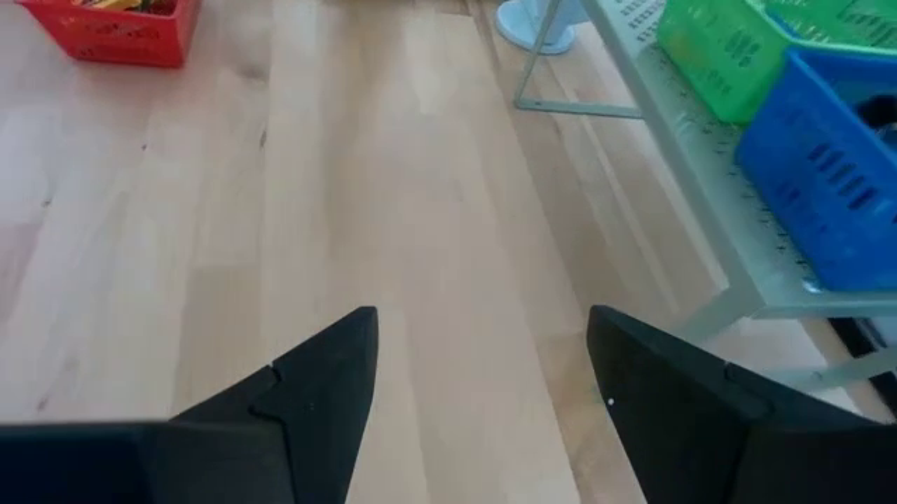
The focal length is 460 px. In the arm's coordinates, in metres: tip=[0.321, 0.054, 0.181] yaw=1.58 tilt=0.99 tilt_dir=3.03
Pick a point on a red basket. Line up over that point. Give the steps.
Red basket: at (101, 35)
Going straight down, the gripper lands at: (403, 470)
Error right in the image ≈ -0.275 m
Error up in the image ≈ 0.313 m
Image right, in the arm's axes = (cos(yaw), sin(yaw)) = (cos(1.58), sin(1.58)) = (-0.009, 1.000)
Image up, in the arm's axes = (-sin(yaw), cos(yaw)) = (-1.000, -0.009)
Move = error right * image right + error up * image up = -0.275 * (-0.009, 1.000) + 0.313 * (-1.000, -0.009) = (-0.311, -0.278) m
New position = tip + move = (0.321, 0.054) + (-0.311, -0.278) = (0.010, -0.224) m
Distance to move = sqrt((-0.311)^2 + (-0.278)^2) = 0.417 m
Lined up before the move (within 0.02 m)? 0.417 >= 0.02, so no
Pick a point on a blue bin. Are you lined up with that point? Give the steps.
Blue bin: at (817, 161)
Going straight down, the gripper lands at: (403, 470)
Error right in the image ≈ 0.161 m
Error up in the image ≈ 0.102 m
Image right, in the arm's axes = (cos(yaw), sin(yaw)) = (cos(1.58), sin(1.58)) = (-0.009, 1.000)
Image up, in the arm's axes = (-sin(yaw), cos(yaw)) = (-1.000, -0.009)
Move = error right * image right + error up * image up = 0.161 * (-0.009, 1.000) + 0.102 * (-1.000, -0.009) = (-0.103, 0.160) m
New position = tip + move = (0.321, 0.054) + (-0.103, 0.160) = (0.218, 0.214) m
Distance to move = sqrt((-0.103)^2 + 0.160^2) = 0.190 m
Lined up (within 0.02 m)? 0.190 >= 0.02, so no
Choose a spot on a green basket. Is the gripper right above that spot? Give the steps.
Green basket: at (723, 39)
Going straight down, the gripper lands at: (403, 470)
Error right in the image ≈ 0.150 m
Error up in the image ≈ 0.196 m
Image right, in the arm's axes = (cos(yaw), sin(yaw)) = (cos(1.58), sin(1.58)) = (-0.009, 1.000)
Image up, in the arm's axes = (-sin(yaw), cos(yaw)) = (-1.000, -0.009)
Move = error right * image right + error up * image up = 0.150 * (-0.009, 1.000) + 0.196 * (-1.000, -0.009) = (-0.197, 0.148) m
New position = tip + move = (0.321, 0.054) + (-0.197, 0.148) = (0.124, 0.202) m
Distance to move = sqrt((-0.197)^2 + 0.148^2) = 0.246 m
Lined up (within 0.02 m)? 0.246 >= 0.02, so no
